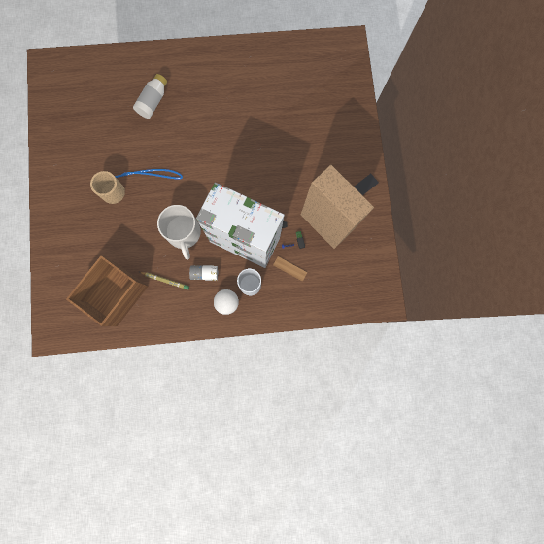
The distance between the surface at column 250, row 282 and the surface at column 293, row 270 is 0.107m.
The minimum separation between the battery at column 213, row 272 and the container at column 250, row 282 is 0.052m.
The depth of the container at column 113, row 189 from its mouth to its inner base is 0.053m.
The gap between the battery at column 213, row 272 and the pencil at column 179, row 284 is 0.016m.
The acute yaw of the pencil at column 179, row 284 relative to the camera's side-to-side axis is 18 degrees.
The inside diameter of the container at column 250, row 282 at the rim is 0.047m.
